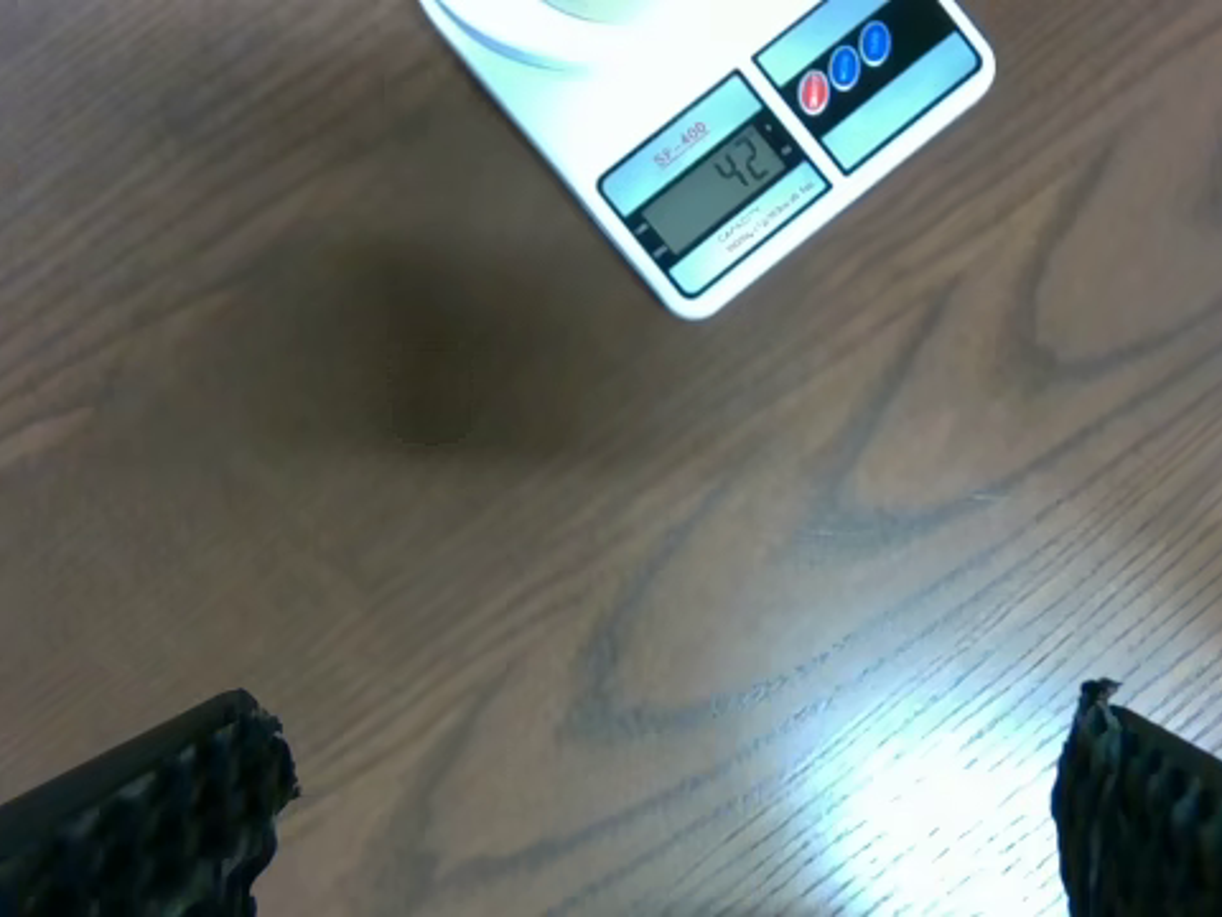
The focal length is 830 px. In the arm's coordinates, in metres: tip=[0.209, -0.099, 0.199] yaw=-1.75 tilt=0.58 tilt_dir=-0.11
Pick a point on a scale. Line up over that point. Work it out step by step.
Scale: pixel (716, 113)
Where the gripper would land: (700, 620)
Offset right in the picture ≈ 0.005 m
Offset up in the picture ≈ 0.182 m
Picture right, in the arm's axes = (cos(yaw), sin(yaw)) = (cos(-1.75), sin(-1.75)) = (-0.178, -0.984)
Picture up, in the arm's axes = (-sin(yaw), cos(yaw)) = (0.984, -0.178)
Move = offset right × picture right + offset up × picture up = 0.005 × (-0.178, -0.984) + 0.182 × (0.984, -0.178) = (0.178, -0.037) m
Goal = tip + move = (0.209, -0.099) + (0.178, -0.037) = (0.387, -0.136) m
Length of the move = √(0.178² + (-0.037)²) = 0.182 m
Lined up to begin with (within 0.02 m)? 0.182 ≥ 0.02, so no
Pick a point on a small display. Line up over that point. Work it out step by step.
Small display: pixel (739, 166)
Where the gripper would land: (700, 620)
Offset right in the picture ≈ 0.013 m
Offset up in the picture ≈ 0.163 m
Picture right, in the arm's axes = (cos(yaw), sin(yaw)) = (cos(-1.75), sin(-1.75)) = (-0.178, -0.984)
Picture up, in the arm's axes = (-sin(yaw), cos(yaw)) = (0.984, -0.178)
Move = offset right × picture right + offset up × picture up = 0.013 × (-0.178, -0.984) + 0.163 × (0.984, -0.178) = (0.158, -0.042) m
Goal = tip + move = (0.209, -0.099) + (0.158, -0.042) = (0.367, -0.141) m
Length of the move = √(0.158² + (-0.042)²) = 0.163 m
Lined up to begin with (within 0.02 m)? 0.163 ≥ 0.02, so no
